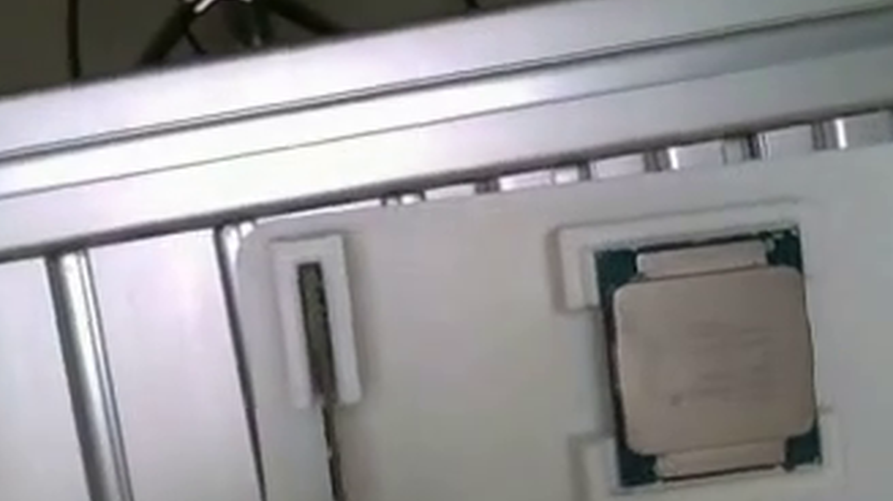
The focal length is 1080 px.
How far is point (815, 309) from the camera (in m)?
0.243
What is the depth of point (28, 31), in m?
1.063
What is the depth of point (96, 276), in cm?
24.7
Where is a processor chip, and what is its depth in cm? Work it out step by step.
Pixel: (709, 358)
Endpoints: (696, 244), (722, 472)
Apparent size = sqrt((722 - 696)**2 + (472 - 244)**2) = 229 px
Physical size ~ 5.0 cm
Depth = focal length * physical size / apparent size = 1080 * 5.0 / 229 = 23.6 cm
